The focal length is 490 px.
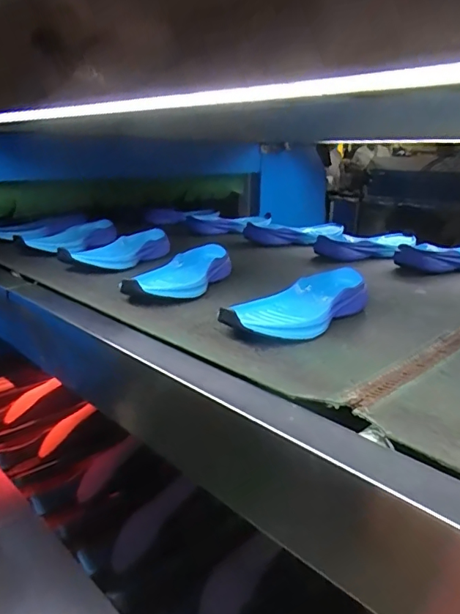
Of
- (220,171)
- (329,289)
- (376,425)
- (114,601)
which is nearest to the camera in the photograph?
(376,425)

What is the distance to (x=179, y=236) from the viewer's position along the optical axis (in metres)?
1.145

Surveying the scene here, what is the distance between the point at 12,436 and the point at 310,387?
1.026 meters

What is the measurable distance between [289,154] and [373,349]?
98.6cm

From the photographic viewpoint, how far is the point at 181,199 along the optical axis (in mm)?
1239

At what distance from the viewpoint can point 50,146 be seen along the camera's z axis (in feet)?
2.730

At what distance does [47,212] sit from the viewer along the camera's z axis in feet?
3.411

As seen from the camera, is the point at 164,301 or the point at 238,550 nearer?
the point at 164,301

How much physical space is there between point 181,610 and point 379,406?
0.531m

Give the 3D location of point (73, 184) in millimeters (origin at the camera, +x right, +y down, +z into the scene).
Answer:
(-314, -247, 983)

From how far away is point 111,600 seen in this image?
2.449 feet

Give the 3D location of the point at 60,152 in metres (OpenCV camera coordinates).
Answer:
(-0.298, -0.272, 0.858)

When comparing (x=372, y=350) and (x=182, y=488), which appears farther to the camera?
(x=182, y=488)

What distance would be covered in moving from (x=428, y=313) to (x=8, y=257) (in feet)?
2.486

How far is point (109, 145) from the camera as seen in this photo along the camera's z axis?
0.894 m

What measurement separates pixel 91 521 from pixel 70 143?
2.269 feet

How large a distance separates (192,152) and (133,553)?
0.788m

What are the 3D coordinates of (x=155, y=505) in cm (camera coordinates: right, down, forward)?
(-13.5, 36.0, 88.8)

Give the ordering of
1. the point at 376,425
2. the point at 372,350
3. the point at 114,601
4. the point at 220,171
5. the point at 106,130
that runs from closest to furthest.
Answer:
the point at 376,425
the point at 372,350
the point at 114,601
the point at 106,130
the point at 220,171

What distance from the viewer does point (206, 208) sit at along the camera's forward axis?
4.359 ft

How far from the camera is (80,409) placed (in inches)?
47.02

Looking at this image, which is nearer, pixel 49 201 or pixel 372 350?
pixel 372 350

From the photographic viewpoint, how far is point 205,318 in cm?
60.1
